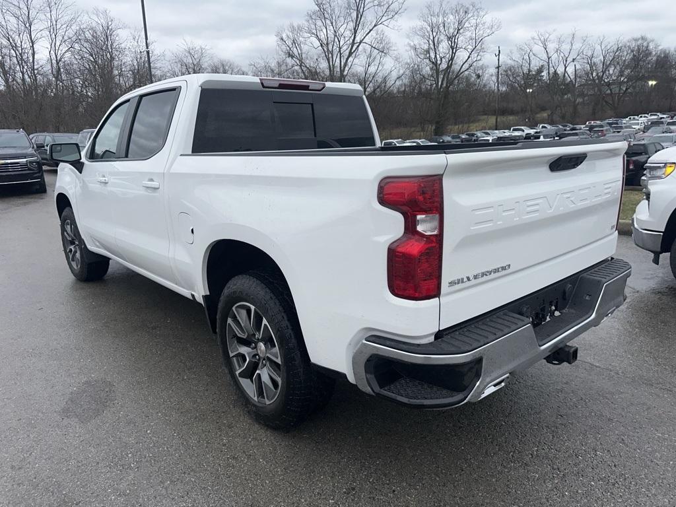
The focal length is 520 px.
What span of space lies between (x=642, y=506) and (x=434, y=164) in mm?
1847

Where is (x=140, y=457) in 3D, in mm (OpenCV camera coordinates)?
(-1074, 1109, 2807)

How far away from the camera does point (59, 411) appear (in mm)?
3289

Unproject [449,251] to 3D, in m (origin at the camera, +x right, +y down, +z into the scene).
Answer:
(0.46, -0.01, 2.13)

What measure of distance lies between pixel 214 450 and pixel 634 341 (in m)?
3.38

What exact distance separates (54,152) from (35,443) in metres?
3.53

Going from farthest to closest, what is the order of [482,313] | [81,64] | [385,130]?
[385,130] → [81,64] → [482,313]

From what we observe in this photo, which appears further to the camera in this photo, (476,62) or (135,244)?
(476,62)

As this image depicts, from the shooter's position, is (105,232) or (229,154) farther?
(105,232)

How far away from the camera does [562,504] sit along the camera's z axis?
238cm

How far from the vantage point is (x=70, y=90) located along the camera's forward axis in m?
38.6

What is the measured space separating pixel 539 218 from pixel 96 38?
43.4 metres

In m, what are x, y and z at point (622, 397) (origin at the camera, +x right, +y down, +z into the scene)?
(1.84, 0.93, 3.33)

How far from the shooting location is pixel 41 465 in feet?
9.02

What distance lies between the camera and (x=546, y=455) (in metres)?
2.76

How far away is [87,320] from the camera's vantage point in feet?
16.1

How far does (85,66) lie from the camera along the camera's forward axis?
124ft

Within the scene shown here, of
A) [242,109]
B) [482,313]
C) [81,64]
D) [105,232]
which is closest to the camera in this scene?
[482,313]

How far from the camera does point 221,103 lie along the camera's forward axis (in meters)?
3.72

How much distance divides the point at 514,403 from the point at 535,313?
87cm

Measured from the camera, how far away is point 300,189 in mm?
2436

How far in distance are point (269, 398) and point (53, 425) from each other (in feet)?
4.47

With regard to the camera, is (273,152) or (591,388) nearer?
(273,152)
